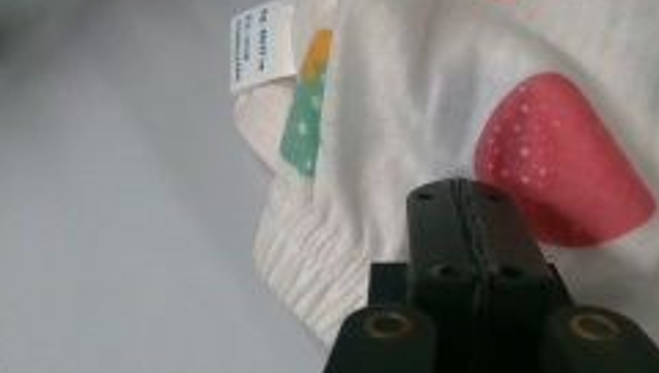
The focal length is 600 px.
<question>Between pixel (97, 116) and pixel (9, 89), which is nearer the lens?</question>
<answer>Pixel (97, 116).</answer>
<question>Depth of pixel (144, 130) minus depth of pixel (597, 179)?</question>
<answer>3.7 inches.</answer>
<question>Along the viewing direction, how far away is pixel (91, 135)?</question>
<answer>8.1 inches.</answer>
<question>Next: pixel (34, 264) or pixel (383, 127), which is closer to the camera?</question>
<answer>Pixel (383, 127).</answer>
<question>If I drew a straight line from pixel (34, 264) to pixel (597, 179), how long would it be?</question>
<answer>7.0 inches.</answer>
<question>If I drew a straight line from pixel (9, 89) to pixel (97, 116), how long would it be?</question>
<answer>2.4 inches.</answer>
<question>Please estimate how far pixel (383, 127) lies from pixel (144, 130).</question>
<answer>4.2 inches.</answer>
